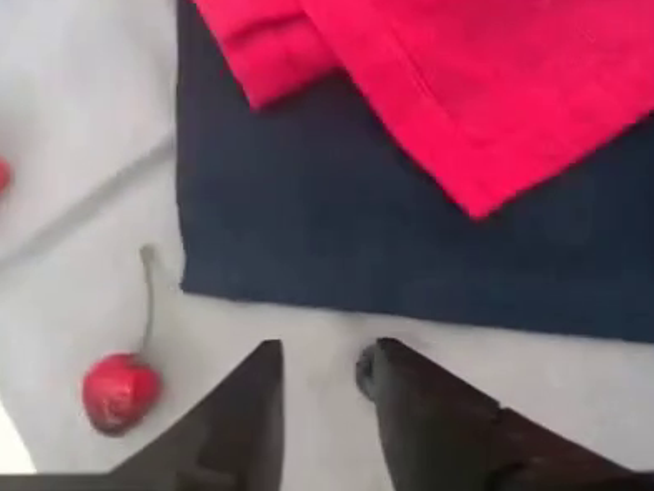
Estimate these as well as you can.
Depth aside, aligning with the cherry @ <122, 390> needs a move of 2.1 in to the left and 1.1 in down.
